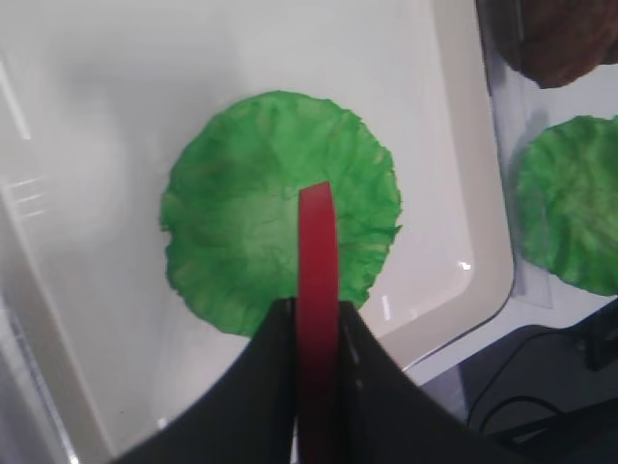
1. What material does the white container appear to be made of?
Smooth, glossy plastic
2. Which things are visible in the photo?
Green lettuce-like pieces, a white tray, a red strip on a dark gripper, a brown object, and a dark cable-like item
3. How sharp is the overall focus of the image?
Somewhat soft and blurry
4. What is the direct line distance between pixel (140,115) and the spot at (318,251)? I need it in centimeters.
14.2 cm
